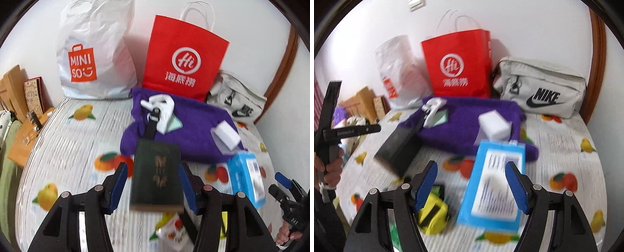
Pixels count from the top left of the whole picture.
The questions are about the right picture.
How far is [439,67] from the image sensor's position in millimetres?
376

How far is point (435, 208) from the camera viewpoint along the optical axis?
166mm

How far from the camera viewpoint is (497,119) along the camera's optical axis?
28.9 centimetres

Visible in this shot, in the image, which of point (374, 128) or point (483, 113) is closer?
point (374, 128)

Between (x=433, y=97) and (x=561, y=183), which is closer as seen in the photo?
(x=561, y=183)

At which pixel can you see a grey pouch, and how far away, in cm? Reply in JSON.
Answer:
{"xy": [540, 89], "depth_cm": 31.0}

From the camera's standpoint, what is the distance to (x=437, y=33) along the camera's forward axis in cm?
37.3

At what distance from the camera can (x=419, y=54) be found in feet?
1.486

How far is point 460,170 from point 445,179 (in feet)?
0.123

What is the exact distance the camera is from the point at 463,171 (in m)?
0.252

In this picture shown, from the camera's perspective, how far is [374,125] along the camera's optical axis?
0.184 metres

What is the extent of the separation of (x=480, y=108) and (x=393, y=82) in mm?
355

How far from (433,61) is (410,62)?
104mm

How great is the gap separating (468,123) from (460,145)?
0.374ft

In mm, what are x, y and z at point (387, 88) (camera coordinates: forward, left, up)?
(396, 363, 184)

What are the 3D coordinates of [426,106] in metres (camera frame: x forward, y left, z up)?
(0.400, 0.164, 0.091)

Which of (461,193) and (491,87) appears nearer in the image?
(461,193)

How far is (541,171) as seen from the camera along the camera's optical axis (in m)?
0.224
